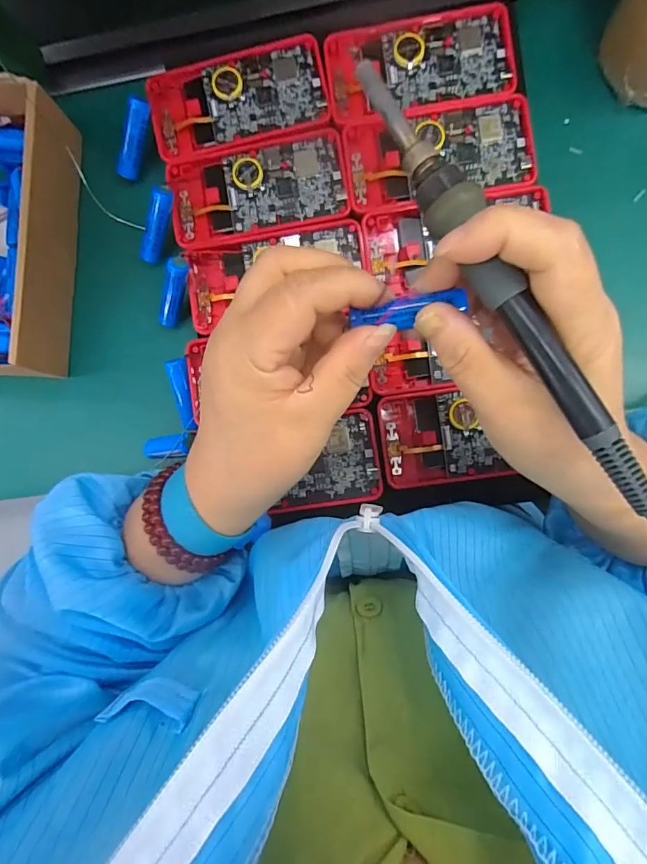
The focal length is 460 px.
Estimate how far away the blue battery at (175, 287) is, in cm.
31.6
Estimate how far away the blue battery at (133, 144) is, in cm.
32.5
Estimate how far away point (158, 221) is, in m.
0.315
